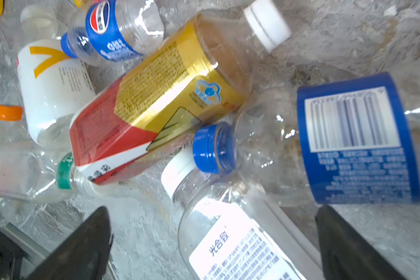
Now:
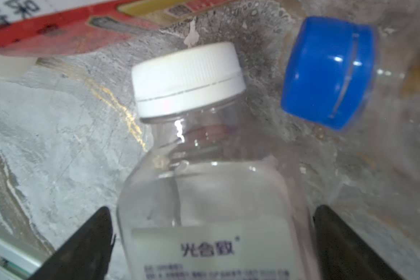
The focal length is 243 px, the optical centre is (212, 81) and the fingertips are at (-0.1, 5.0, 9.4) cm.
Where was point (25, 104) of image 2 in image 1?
[115, 208]
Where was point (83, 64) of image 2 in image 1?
[138, 180]
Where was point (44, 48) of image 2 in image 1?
[115, 180]
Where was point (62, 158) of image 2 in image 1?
[132, 239]
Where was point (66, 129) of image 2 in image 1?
[133, 220]
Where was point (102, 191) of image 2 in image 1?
[153, 258]
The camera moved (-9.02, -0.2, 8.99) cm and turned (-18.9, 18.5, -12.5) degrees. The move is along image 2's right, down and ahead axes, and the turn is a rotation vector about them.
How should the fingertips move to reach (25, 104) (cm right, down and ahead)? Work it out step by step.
Same point in image 1: (115, 208)
Lens distortion: small
With the camera's turn undone = (115, 208) rotated by (18.9, -18.5, 12.5) degrees = (3, 100)
Shift in x = 3 - 25 = -22 px
Pixels from centre = 3 - 212 = -209 px
Depth = (focal length * move right - pixels from centre * move ahead) / shift = (243 * (-9.02) - (-209) * 8.99) / (-22) = (-2191.86 - (-1878.91)) / (-22) = -312.95 / (-22) = 14.2 cm
Right of the camera = (x - centre x) * depth / focal length = (25 - 212) * 14.2 / 243 = -10.9 cm
Down from the camera = (y - centre y) * depth / focal length = (104 - 81) * 14.2 / 243 = 1.3 cm
Offset = (right, down, depth) - fingertips = (-10.9, 1.3, 14.2) - (-0.1, 5.0, 9.4) = (-10.8, -3.7, 4.8) cm
Would the fingertips close on that exact spot? no
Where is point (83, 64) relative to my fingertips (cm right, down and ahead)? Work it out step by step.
Same point in image 1: (138, 180)
Lens distortion: small
With the camera's turn undone = (138, 180) rotated by (18.9, -18.5, 12.5) degrees = (34, 75)
Shift in x = 34 - 83 = -49 px
Pixels from centre = 34 - 212 = -178 px
Depth = (focal length * move right - pixels from centre * move ahead) / shift = (243 * (-9.02) - (-178) * 8.99) / (-49) = (-2191.86 - (-1600.22)) / (-49) = -591.64 / (-49) = 12.1 cm
Right of the camera = (x - centre x) * depth / focal length = (83 - 212) * 12.1 / 243 = -6.4 cm
Down from the camera = (y - centre y) * depth / focal length = (64 - 81) * 12.1 / 243 = -0.8 cm
Offset = (right, down, depth) - fingertips = (-6.4, -0.8, 12.1) - (-0.1, 5.0, 9.4) = (-6.3, -5.8, 2.7) cm
Would the fingertips close on that exact spot? no
